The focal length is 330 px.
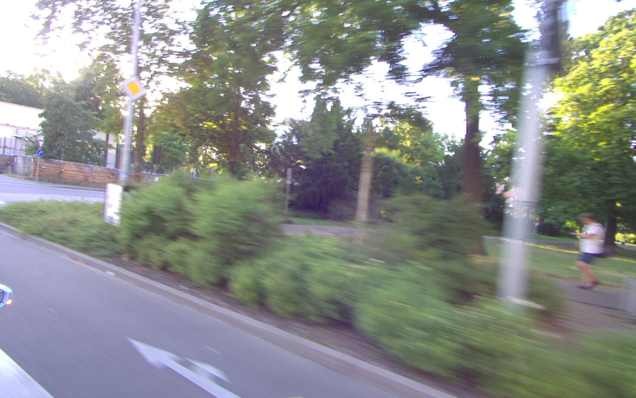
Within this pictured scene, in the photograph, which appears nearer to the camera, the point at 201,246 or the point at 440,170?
the point at 201,246

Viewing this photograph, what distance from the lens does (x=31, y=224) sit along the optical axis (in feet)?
24.4

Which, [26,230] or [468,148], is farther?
[468,148]

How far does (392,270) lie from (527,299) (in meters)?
2.00

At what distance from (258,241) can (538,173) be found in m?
3.81

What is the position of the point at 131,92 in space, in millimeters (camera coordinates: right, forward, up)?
(-4114, 7149, 2436)

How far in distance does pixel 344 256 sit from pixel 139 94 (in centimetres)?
580

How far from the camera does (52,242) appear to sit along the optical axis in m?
6.63

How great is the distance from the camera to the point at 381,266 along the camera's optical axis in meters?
4.30

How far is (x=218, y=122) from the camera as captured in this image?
17665 mm

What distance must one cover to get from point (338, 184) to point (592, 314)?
17749mm

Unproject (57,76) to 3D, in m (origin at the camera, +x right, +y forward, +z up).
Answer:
(-7.30, 9.12, 3.53)

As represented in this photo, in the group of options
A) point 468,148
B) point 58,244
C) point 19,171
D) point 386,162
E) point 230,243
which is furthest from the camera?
point 19,171

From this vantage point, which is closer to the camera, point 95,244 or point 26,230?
point 95,244

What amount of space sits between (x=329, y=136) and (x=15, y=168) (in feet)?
121

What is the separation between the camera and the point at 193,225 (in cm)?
553

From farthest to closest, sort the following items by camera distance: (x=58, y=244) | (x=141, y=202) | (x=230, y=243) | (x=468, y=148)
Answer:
(x=468, y=148), (x=58, y=244), (x=141, y=202), (x=230, y=243)

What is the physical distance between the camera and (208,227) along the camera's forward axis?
4.71 meters

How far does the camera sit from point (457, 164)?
36.7 m

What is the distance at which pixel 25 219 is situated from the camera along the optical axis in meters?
7.65

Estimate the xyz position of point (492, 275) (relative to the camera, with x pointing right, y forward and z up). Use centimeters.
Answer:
(293, 556, -111)

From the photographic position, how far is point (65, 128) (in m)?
31.0

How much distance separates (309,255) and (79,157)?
39852 mm
